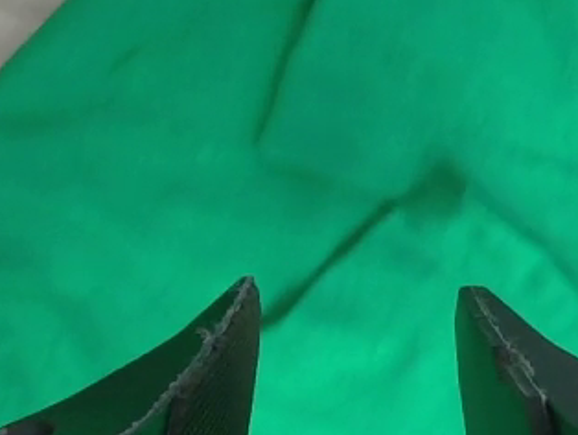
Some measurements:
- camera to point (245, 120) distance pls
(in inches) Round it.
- 7 inches.
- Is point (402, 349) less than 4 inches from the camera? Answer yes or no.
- No.
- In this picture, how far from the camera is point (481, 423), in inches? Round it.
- 5 inches.
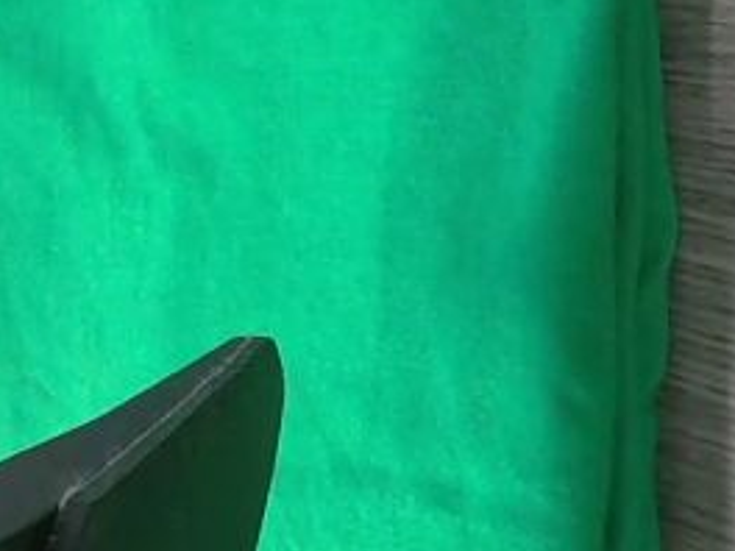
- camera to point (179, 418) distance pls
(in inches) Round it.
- 4 inches.
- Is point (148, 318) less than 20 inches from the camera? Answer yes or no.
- Yes.
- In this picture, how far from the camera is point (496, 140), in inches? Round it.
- 6 inches.
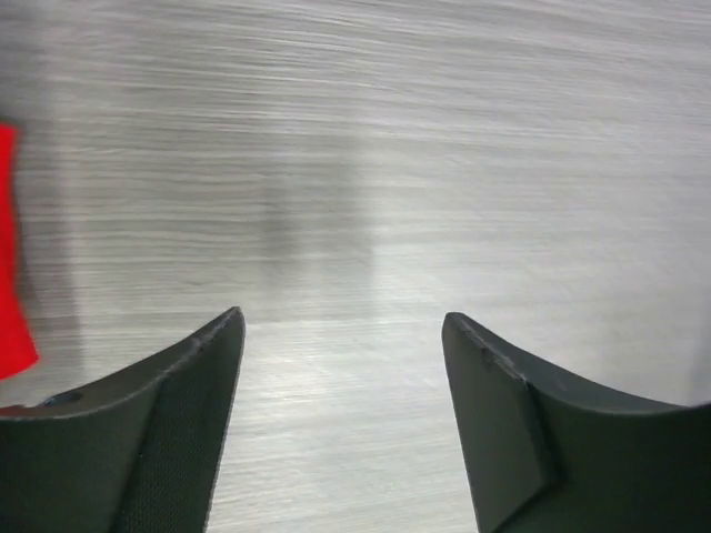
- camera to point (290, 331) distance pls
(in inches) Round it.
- 9 inches.
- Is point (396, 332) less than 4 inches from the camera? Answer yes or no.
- No.
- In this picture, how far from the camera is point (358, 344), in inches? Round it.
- 9 inches.
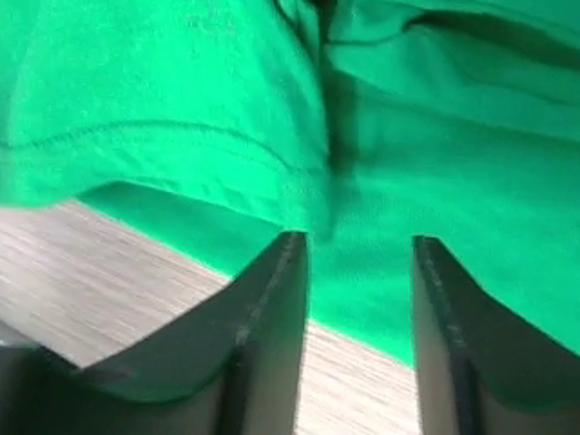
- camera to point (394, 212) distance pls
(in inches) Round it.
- 7 inches.
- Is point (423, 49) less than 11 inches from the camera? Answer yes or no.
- Yes.
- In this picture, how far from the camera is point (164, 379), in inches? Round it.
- 3 inches.
